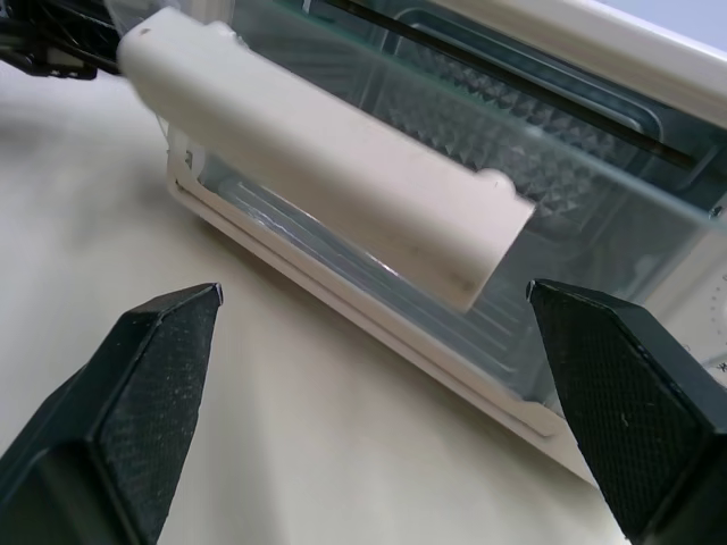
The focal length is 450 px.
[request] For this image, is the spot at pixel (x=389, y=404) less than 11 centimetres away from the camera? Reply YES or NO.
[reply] NO
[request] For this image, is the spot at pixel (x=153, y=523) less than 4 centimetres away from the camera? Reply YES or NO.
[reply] NO
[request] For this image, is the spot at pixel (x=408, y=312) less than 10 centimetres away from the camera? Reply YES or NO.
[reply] NO
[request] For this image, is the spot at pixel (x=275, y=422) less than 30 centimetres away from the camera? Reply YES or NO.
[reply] YES
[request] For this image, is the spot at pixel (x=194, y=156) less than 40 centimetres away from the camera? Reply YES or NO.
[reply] YES
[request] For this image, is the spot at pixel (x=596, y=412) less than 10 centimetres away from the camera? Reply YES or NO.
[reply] YES
